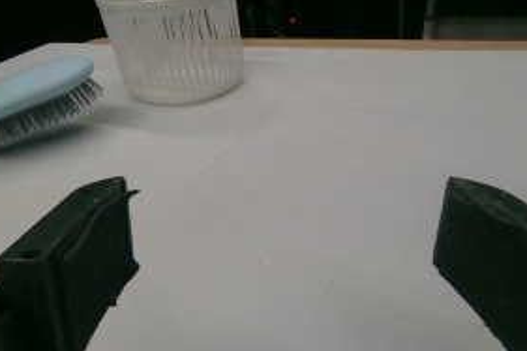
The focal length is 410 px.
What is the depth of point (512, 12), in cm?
137.1
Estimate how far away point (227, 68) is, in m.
0.377
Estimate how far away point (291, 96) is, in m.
0.361
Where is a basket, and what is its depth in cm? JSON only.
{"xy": [169, 17], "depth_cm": 32.7}
